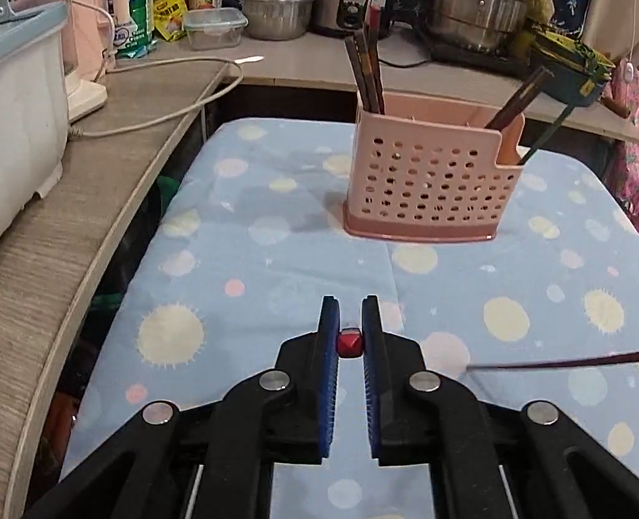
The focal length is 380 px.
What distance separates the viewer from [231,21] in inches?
27.54

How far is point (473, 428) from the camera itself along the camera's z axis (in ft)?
0.208

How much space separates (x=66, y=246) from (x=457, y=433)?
1.122ft

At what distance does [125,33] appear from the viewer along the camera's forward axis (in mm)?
626

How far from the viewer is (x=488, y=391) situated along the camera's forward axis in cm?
29.3

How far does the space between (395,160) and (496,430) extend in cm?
31.1

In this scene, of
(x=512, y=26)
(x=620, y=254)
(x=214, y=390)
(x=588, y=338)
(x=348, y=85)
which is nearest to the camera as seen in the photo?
(x=214, y=390)

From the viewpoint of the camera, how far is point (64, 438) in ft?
0.842

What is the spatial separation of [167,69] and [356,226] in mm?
465

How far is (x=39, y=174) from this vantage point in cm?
29.6

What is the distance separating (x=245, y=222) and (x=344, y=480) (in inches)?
11.28

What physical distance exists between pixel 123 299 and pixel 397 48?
34.08 inches

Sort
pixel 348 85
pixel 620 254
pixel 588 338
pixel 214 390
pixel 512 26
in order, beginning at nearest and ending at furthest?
pixel 214 390 → pixel 588 338 → pixel 620 254 → pixel 348 85 → pixel 512 26

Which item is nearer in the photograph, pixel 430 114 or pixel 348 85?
pixel 430 114

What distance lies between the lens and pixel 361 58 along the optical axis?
0.878 feet

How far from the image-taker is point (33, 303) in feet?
0.801

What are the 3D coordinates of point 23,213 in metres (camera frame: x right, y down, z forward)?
(-0.311, -0.034, 0.308)

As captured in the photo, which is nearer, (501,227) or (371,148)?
(371,148)

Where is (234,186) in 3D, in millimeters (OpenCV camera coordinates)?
(-107, -90, 464)

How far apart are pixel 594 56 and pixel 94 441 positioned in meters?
1.063

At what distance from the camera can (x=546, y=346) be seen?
0.321m

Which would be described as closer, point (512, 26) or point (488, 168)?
point (488, 168)

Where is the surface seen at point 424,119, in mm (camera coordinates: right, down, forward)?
(110, -147, 371)
